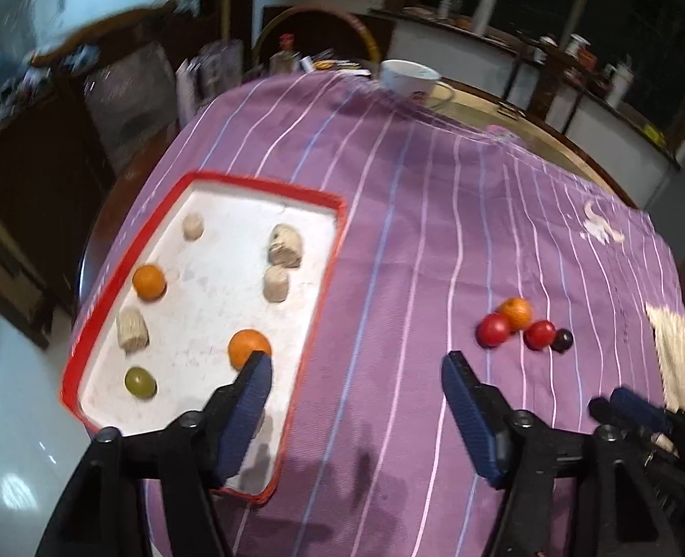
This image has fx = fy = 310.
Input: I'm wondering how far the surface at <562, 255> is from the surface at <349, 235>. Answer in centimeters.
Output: 30.6 centimeters
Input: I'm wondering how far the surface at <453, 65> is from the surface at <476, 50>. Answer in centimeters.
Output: 15.3 centimeters
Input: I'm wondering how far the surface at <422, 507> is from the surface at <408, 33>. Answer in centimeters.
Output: 177.1 centimeters
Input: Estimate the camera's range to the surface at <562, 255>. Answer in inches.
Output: 14.3 inches
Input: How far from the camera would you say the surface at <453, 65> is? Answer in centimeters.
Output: 125.0 centimeters
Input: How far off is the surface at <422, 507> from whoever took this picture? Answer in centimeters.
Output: 19.2 centimeters
